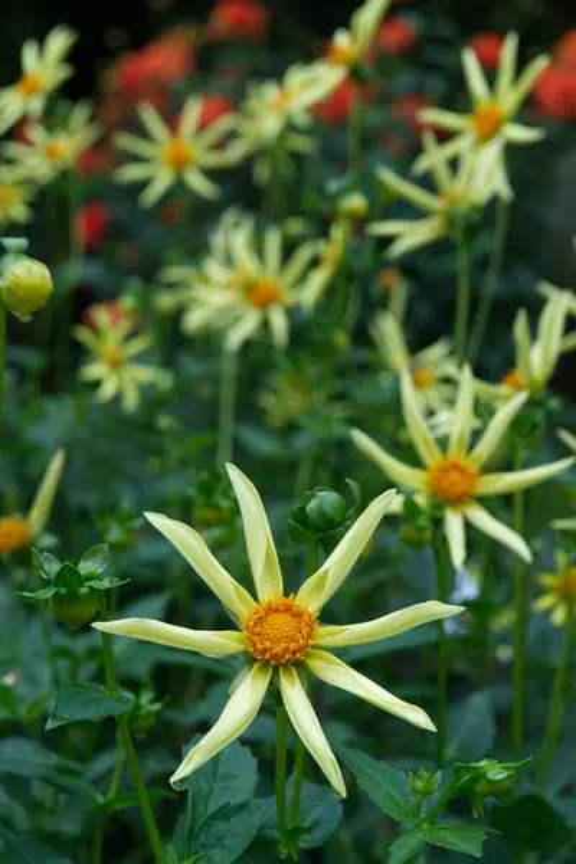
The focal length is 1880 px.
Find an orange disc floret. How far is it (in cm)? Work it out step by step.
Location: (280, 631)
Endpoints: (248, 642), (317, 617)
Span in pixels = √((317 − 248)² + (642 − 617)²) = 73 px
True span ≈ 2.2 cm
Depth = focal length × true span ÷ span in pixels = 1880 × 2.2 ÷ 73 = 56.7 cm
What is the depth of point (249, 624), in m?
0.564
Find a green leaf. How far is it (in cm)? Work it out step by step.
Location: (87, 704)
Endpoints: (52, 712), (130, 699)
Span in pixels = √((130 − 52)² + (712 − 699)²) = 79 px
True span ≈ 2.3 cm
Depth = focal length × true span ÷ span in pixels = 1880 × 2.3 ÷ 79 = 54.7 cm
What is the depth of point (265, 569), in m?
0.572
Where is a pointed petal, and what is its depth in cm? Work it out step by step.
Location: (176, 635)
Endpoints: (92, 624), (245, 647)
Span in pixels = √((245 − 92)² + (647 − 624)²) = 155 px
True span ≈ 4.4 cm
Depth = focal length × true span ÷ span in pixels = 1880 × 4.4 ÷ 155 = 53.4 cm
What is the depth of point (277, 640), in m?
0.556
